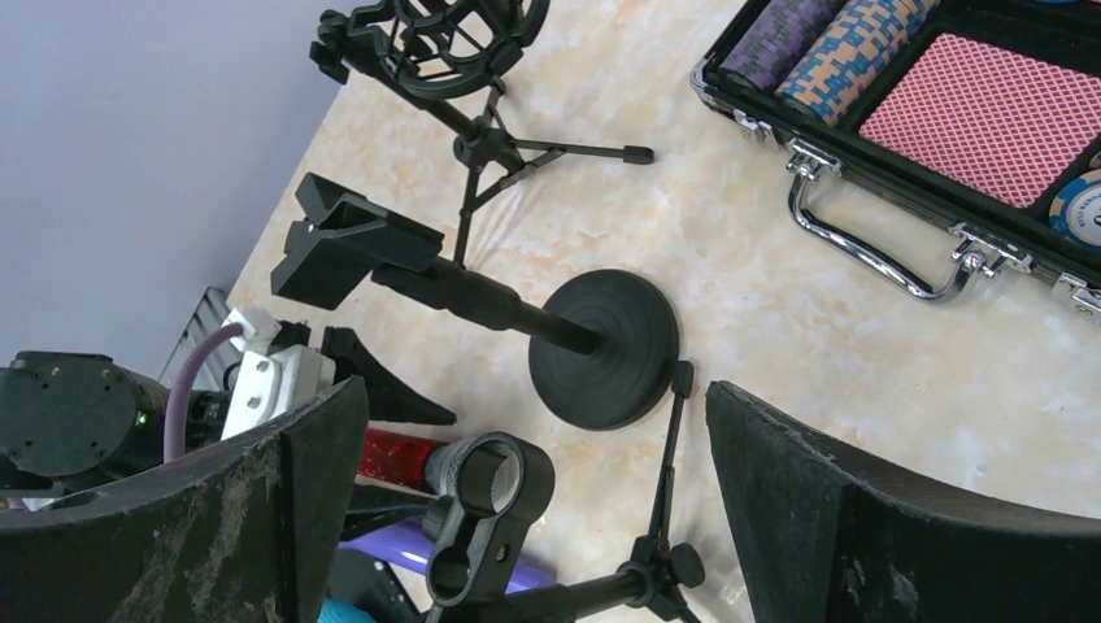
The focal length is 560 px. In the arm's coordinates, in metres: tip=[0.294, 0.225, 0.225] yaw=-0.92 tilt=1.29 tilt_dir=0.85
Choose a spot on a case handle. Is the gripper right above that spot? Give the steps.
Case handle: pixel (812, 158)
Spot straight below the gripper: (749, 463)
Offset right in the picture ≈ 0.063 m
Offset up in the picture ≈ 0.152 m
Picture right, in the arm's axes = (cos(yaw), sin(yaw)) = (cos(-0.92), sin(-0.92)) = (0.606, -0.796)
Picture up, in the arm's axes = (-sin(yaw), cos(yaw)) = (0.796, 0.606)
Move = offset right * picture right + offset up * picture up = 0.063 * (0.606, -0.796) + 0.152 * (0.796, 0.606) = (0.159, 0.042) m
Goal = tip + move = (0.294, 0.225) + (0.159, 0.042) = (0.453, 0.267) m
Length of the move = sqrt(0.159^2 + 0.042^2) = 0.164 m
Lined up (within 0.02 m)? 0.164 >= 0.02, so no
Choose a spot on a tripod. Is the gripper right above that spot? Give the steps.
Tripod: pixel (353, 44)
Spot straight below the gripper: (749, 463)
Offset right in the picture ≈ -0.143 m
Offset up in the picture ≈ 0.221 m
Picture right, in the arm's axes = (cos(yaw), sin(yaw)) = (cos(-0.92), sin(-0.92)) = (0.606, -0.796)
Picture up, in the arm's axes = (-sin(yaw), cos(yaw)) = (0.796, 0.606)
Move = offset right * picture right + offset up * picture up = -0.143 * (0.606, -0.796) + 0.221 * (0.796, 0.606) = (0.089, 0.248) m
Goal = tip + move = (0.294, 0.225) + (0.089, 0.248) = (0.383, 0.473) m
Length of the move = sqrt(0.089^2 + 0.248^2) = 0.263 m
Lined up (within 0.02 m)? 0.263 >= 0.02, so no
